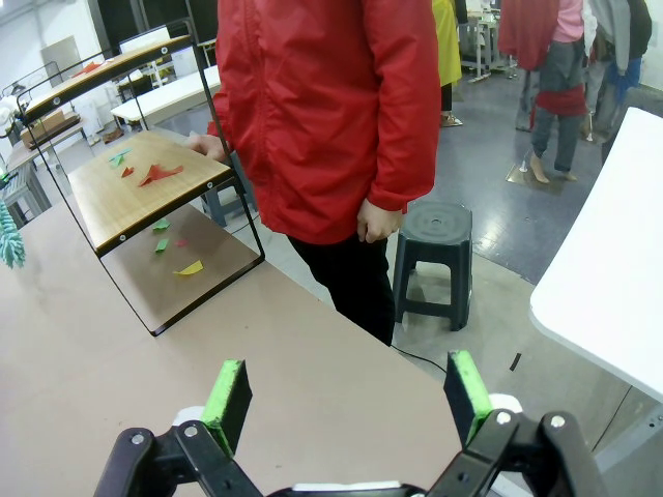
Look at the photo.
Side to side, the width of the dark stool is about 0.29 m.
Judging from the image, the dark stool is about 0.44 m long.
